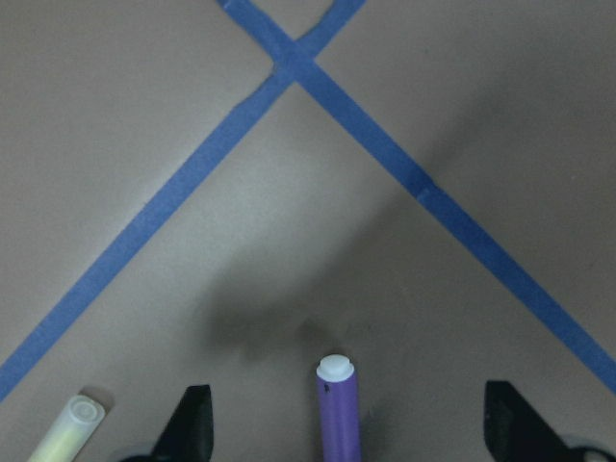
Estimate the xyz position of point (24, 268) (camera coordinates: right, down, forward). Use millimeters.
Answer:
(-115, 14, 179)

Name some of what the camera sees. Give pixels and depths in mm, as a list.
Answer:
- purple pen (338, 408): 177 mm

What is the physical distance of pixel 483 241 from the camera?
17.9cm

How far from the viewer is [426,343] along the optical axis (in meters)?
0.19

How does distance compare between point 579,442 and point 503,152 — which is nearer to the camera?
point 503,152

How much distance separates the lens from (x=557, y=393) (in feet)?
0.63

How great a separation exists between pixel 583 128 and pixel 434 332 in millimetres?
99

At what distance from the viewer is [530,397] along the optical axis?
0.19 metres

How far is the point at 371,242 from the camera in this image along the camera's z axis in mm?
179

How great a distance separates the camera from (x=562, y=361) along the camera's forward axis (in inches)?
7.41

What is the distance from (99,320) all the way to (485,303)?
0.521ft

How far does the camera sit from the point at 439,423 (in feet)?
0.63

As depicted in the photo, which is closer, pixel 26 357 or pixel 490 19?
pixel 490 19

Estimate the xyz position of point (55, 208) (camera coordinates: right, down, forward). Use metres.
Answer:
(-0.100, -0.010, 0.175)

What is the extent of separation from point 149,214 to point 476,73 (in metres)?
0.14

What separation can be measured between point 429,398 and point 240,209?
0.372 ft

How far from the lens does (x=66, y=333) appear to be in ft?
0.60

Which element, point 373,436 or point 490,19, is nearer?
point 490,19
